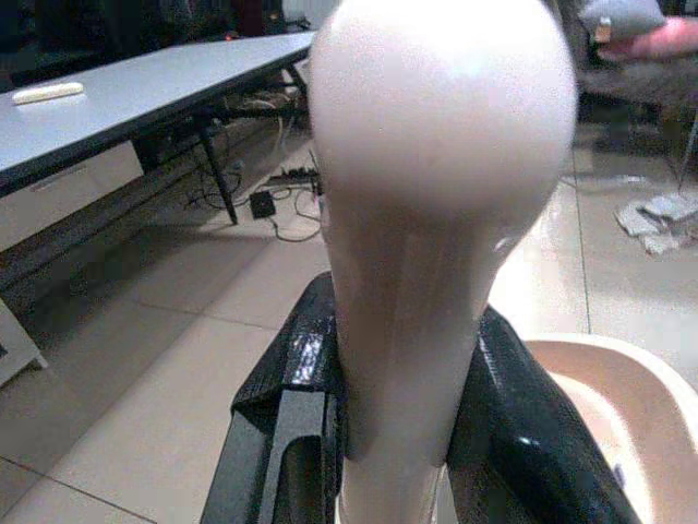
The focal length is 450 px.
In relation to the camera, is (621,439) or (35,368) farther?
(35,368)

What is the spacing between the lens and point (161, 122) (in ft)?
2.229

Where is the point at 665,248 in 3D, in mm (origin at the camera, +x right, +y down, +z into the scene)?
(869, -38, 1235)

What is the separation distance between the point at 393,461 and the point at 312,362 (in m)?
0.024

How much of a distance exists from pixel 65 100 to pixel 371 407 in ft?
3.231

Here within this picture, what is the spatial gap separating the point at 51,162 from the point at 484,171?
62.0 cm

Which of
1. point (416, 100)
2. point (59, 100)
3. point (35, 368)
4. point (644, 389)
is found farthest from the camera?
point (35, 368)

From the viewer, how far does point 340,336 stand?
64 millimetres

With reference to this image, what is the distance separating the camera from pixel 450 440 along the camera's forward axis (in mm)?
77

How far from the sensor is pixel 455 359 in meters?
0.061

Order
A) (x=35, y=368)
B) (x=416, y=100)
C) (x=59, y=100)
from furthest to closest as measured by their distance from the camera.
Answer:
(x=35, y=368) > (x=59, y=100) > (x=416, y=100)

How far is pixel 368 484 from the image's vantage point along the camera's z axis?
0.080 m

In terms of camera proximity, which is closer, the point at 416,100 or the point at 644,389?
the point at 416,100

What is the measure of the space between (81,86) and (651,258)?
1.439 m

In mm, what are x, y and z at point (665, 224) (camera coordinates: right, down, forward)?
(889, -108, 1263)

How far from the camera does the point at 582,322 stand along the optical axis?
3.476 feet

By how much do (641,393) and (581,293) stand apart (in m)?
0.811

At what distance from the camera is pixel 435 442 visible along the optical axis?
72 millimetres

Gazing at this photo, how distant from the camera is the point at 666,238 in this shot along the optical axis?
4.129 feet

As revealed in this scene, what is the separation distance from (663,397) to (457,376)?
40.7 centimetres

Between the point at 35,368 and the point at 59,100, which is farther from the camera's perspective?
the point at 35,368

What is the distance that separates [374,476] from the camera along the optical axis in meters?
0.077

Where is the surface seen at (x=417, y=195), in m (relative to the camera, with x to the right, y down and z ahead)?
(0.008, -0.009, 0.059)
